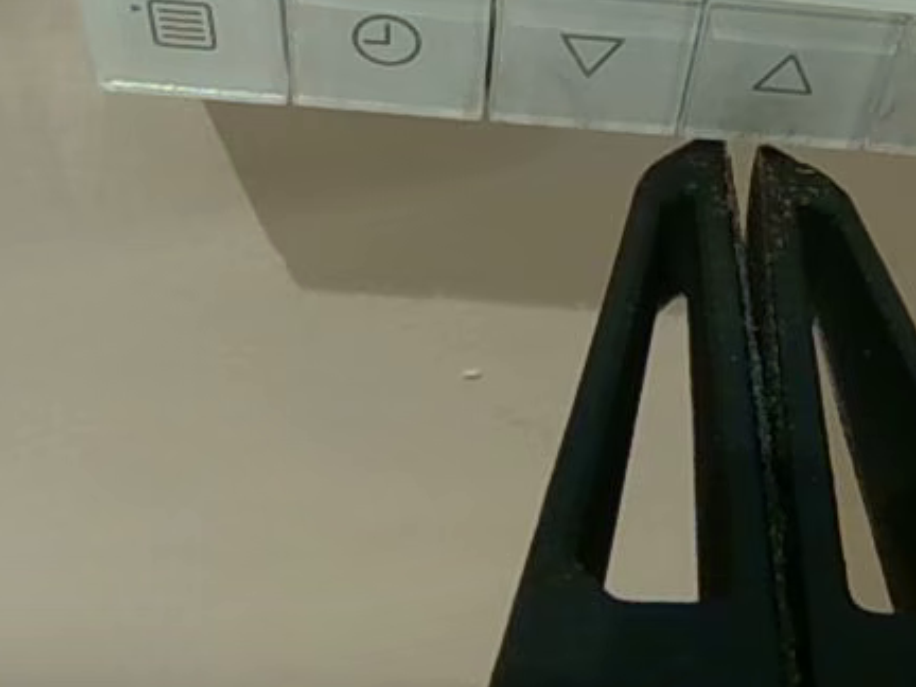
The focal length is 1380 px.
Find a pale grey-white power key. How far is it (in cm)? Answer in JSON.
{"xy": [592, 47], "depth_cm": 11.1}
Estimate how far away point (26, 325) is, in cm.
16.5
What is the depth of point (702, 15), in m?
0.109
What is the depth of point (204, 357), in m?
0.170
